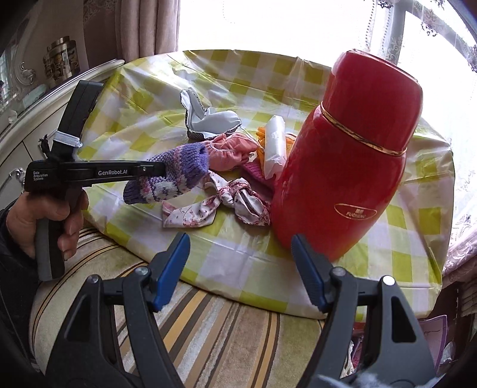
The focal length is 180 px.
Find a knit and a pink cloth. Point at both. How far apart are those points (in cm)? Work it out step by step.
Knit: pixel (186, 162), depth ≈ 21.3 cm
Pink cloth: pixel (229, 152), depth ≈ 29.1 cm
Offset in the image plane ≈ 5.3 cm
Depth offset = 29.1 - 21.3 = 7.8 cm
Distance = √(offset in the image plane² + depth offset²) = √(5.3² + 7.8²) = 9.4 cm
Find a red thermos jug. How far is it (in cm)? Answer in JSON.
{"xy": [343, 170], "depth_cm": 12.7}
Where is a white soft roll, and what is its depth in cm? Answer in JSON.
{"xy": [275, 143], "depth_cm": 27.1}
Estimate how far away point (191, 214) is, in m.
0.256
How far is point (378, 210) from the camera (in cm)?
13.3
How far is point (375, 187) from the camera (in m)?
0.120
